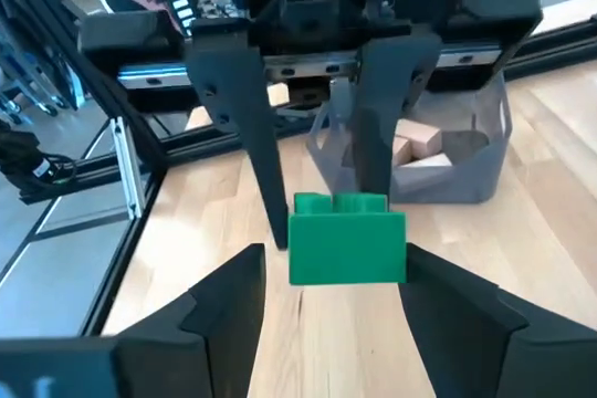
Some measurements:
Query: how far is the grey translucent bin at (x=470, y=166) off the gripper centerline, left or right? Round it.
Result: right: 14 cm
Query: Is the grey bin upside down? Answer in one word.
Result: No
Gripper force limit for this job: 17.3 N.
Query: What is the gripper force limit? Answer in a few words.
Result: 17.3 N
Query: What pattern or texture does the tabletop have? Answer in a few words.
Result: Light wood grain planks
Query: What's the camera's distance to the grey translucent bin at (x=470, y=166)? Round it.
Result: ~33 cm
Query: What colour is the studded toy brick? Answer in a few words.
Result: Green
